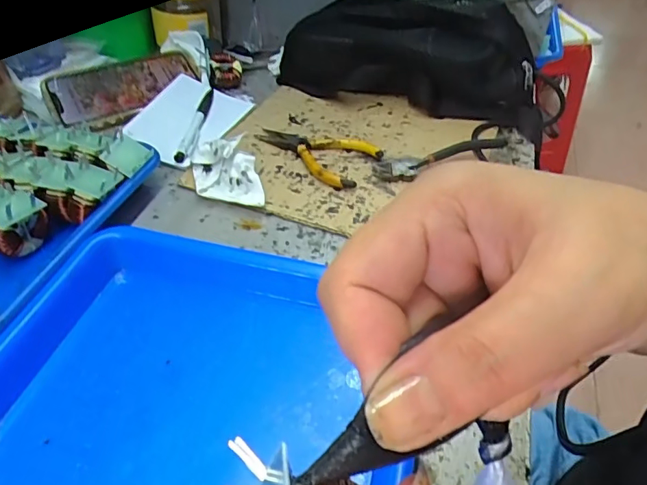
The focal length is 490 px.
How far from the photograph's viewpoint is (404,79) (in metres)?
0.529

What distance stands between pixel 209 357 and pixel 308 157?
224mm

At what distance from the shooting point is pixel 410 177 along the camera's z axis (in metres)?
0.447

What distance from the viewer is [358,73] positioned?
0.537m

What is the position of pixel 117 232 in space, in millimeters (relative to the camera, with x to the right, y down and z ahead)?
(-151, -7, 359)

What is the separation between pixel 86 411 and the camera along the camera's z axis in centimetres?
28.9

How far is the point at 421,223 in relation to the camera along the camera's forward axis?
12.6 centimetres

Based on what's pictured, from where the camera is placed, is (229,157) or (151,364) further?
(229,157)

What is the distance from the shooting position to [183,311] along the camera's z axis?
1.107 ft

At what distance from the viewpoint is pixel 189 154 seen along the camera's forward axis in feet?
1.554

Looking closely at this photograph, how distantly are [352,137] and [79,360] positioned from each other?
31.9 centimetres

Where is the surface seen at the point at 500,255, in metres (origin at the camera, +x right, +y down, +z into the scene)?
(0.046, 0.003, 0.128)

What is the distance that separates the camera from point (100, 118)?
0.524 meters

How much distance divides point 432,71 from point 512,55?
0.082m

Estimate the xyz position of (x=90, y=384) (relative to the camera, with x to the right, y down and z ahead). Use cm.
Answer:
(-14.4, 8.8, 30.2)

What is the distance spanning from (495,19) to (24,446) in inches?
21.06

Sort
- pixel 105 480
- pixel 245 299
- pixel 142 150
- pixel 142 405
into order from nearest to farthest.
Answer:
pixel 105 480
pixel 142 405
pixel 245 299
pixel 142 150

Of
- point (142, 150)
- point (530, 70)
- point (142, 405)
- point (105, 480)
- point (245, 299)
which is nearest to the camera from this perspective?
point (105, 480)

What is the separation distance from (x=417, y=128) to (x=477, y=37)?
0.109 meters

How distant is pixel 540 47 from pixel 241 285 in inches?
17.10

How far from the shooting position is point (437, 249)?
127mm

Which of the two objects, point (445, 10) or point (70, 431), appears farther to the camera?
point (445, 10)

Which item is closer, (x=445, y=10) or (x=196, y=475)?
(x=196, y=475)
